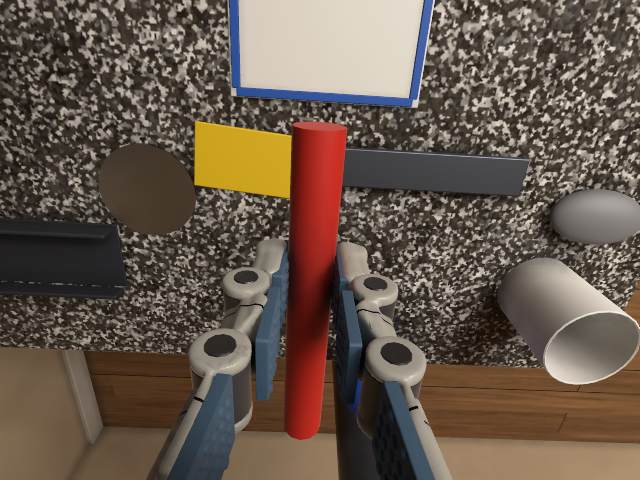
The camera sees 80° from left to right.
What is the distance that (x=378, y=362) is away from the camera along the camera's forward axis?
9.0cm

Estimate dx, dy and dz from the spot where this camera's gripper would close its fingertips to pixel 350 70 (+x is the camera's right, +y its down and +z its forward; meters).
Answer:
(0.032, -0.176, 0.212)

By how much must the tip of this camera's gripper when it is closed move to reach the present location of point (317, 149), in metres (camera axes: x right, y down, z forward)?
(0.003, -0.046, -0.021)

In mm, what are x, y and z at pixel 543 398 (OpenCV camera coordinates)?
(962, 683, 1629)

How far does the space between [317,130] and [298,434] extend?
137 millimetres

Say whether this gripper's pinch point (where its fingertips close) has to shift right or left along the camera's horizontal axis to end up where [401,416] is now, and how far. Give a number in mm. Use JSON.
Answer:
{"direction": "right", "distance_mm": 20}

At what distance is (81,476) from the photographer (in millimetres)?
1471

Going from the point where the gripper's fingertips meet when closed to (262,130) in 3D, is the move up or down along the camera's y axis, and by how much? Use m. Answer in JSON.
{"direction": "up", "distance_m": 0.127}

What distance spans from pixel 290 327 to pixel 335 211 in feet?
0.172

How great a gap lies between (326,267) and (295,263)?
0.45 inches

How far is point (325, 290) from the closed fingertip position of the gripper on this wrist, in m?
0.007

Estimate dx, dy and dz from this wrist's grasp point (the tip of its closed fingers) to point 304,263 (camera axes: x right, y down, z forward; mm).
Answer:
(-2, -10, -3)

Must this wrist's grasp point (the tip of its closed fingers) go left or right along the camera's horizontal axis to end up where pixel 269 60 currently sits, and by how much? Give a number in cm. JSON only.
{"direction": "left", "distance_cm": 4.3}

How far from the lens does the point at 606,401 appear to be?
1.641 m

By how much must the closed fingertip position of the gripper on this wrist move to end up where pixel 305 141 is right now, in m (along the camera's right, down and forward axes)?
(-0.001, -0.049, -0.021)

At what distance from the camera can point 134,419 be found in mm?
1654

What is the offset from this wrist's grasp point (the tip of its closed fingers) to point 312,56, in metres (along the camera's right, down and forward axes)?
(-0.003, -0.186, 0.207)

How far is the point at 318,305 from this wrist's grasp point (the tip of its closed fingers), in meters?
0.009

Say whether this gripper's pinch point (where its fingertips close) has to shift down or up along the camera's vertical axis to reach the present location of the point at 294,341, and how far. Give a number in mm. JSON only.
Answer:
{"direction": "down", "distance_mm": 23}

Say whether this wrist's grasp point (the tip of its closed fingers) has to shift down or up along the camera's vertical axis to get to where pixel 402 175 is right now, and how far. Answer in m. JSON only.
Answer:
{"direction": "up", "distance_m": 0.084}
